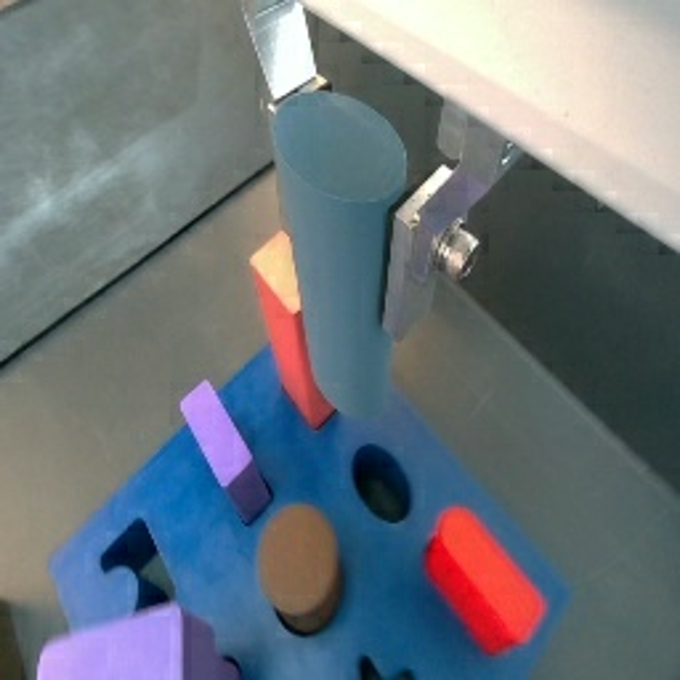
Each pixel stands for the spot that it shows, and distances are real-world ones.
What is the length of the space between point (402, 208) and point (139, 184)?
40.7 cm

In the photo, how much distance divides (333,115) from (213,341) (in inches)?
11.62

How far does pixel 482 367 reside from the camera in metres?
0.357

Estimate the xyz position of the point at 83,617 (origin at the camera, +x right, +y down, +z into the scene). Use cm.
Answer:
(-15.1, 12.6, 24.8)

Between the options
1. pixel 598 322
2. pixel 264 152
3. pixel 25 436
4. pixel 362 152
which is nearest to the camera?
pixel 362 152

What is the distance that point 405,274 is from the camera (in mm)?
115

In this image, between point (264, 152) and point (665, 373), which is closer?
point (665, 373)

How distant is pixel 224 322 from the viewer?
0.397 m

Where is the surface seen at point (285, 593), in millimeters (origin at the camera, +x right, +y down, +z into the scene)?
(-23, 92, 199)

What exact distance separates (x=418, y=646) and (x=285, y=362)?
0.146m

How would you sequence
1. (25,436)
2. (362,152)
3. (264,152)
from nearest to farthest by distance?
(362,152)
(25,436)
(264,152)

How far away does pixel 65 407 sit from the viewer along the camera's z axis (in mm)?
369

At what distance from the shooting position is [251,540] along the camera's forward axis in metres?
0.260

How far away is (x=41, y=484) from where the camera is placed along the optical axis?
1.113 ft

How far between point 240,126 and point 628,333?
40.8 cm

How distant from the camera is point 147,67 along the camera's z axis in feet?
1.422

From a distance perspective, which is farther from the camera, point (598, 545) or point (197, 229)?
point (197, 229)

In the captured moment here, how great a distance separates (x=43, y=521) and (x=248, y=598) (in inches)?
7.73

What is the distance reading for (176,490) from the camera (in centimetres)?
27.8

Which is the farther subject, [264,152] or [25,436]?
[264,152]

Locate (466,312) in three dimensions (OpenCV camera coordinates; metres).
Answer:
(0.123, -0.019, 0.382)

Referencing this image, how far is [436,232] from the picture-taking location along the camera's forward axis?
0.108 metres

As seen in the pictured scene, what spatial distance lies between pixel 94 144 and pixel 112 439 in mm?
228
